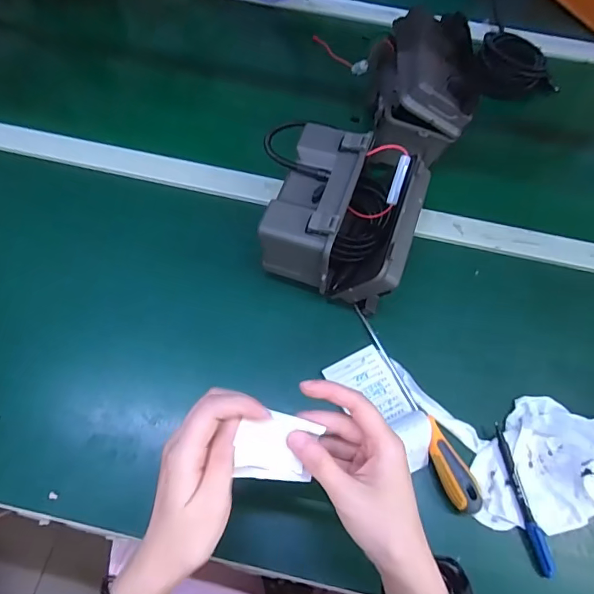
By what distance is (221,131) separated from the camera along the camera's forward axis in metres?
1.05

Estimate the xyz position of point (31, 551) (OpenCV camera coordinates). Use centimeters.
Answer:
(-58.6, 56.2, 99.6)

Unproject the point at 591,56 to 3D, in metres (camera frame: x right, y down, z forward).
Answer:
(0.501, -0.409, 0.765)

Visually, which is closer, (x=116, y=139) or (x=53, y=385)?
(x=53, y=385)

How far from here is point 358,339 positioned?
504 mm

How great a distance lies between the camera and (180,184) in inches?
23.20

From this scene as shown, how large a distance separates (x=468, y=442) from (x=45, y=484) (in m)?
0.41

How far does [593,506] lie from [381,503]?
0.25m

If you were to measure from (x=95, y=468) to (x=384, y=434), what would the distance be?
0.29 meters

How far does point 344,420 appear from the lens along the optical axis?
0.34 metres

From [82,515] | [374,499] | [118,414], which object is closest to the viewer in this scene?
[374,499]

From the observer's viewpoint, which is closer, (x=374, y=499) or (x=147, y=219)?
(x=374, y=499)

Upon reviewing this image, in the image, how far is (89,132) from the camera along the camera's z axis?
1000 millimetres

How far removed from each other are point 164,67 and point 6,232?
597mm

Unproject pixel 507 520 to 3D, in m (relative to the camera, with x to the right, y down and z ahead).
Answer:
(0.199, 0.211, 0.426)

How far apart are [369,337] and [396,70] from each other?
12.81 inches

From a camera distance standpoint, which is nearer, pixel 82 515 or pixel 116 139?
pixel 82 515

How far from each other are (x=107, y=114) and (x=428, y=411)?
923mm

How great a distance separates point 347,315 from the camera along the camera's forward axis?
521 millimetres

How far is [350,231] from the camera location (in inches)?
21.87

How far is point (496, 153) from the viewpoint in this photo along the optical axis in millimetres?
959

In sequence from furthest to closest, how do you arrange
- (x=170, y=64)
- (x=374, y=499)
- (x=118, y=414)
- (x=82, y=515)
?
(x=170, y=64)
(x=118, y=414)
(x=82, y=515)
(x=374, y=499)

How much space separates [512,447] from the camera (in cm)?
45.1
